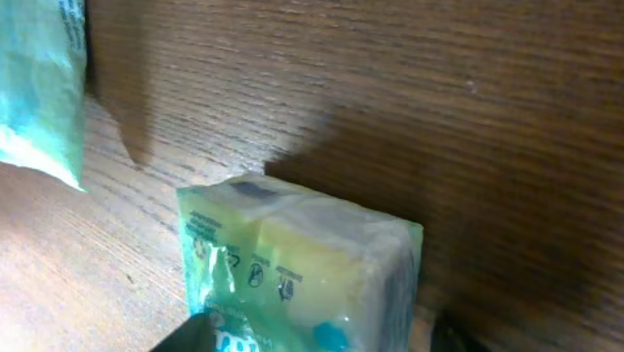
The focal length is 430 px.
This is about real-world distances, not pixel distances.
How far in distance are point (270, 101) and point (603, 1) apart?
7.0 cm

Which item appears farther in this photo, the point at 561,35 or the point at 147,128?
the point at 147,128

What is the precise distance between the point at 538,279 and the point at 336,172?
47mm

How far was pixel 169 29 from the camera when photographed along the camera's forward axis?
120mm

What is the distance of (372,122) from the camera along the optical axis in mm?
91

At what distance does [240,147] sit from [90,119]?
0.078m

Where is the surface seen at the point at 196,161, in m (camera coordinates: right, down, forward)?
(-0.035, -0.004, 0.130)

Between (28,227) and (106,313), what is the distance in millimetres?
76

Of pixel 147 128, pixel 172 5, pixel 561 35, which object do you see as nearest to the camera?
pixel 561 35

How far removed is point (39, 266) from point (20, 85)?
0.162 meters

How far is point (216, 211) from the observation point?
0.089 m

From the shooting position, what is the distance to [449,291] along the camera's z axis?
9.1cm

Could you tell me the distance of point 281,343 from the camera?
0.079 m

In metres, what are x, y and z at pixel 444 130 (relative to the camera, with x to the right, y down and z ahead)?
(0.026, -0.009, 0.082)

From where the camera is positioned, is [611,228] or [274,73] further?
[274,73]

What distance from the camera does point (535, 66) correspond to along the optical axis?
6.9 cm

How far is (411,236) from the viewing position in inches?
3.34

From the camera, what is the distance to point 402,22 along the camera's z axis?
0.080 meters

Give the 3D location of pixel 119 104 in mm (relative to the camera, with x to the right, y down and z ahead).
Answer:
(-65, -25, 146)

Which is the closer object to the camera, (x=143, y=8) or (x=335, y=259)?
(x=335, y=259)

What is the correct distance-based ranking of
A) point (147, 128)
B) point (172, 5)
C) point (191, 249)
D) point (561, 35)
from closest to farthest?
point (561, 35), point (191, 249), point (172, 5), point (147, 128)

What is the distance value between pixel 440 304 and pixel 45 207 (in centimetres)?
20.3

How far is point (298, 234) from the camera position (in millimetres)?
80
